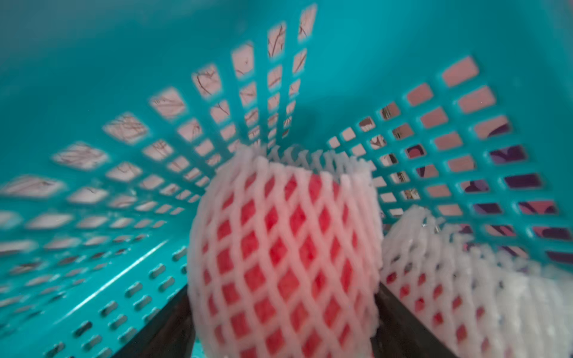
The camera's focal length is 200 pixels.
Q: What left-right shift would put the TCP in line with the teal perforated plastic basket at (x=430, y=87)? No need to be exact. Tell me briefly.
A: Maybe 0.05 m right.
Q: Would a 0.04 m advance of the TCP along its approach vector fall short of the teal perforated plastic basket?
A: Nope.
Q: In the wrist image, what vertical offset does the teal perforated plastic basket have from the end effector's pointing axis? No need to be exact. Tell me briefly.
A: 0.08 m up in the tool frame.
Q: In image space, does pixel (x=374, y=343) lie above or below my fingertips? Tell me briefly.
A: In the shot, pixel (x=374, y=343) is below the fingertips.
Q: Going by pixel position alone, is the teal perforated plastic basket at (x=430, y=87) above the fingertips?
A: Yep.
